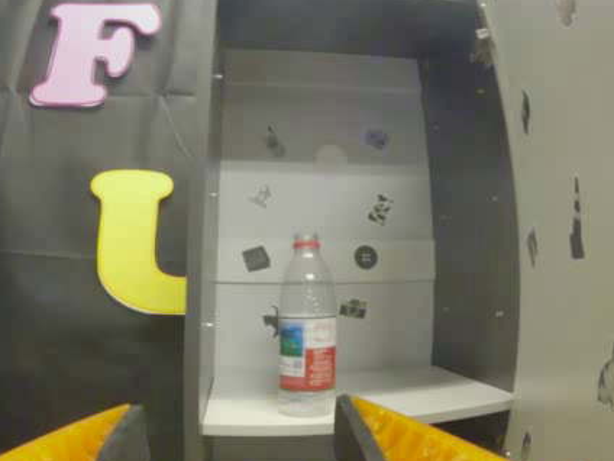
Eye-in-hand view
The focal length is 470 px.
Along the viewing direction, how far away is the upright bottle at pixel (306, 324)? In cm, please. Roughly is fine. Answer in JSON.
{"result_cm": 48}
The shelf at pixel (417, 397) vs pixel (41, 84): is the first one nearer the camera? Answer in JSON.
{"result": true}
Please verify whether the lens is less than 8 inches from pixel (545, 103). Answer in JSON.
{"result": false}
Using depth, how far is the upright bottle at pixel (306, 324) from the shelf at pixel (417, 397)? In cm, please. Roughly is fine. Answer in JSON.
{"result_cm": 19}
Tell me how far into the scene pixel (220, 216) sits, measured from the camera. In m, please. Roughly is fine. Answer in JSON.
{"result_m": 0.68}
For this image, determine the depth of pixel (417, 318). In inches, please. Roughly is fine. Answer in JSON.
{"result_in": 28}
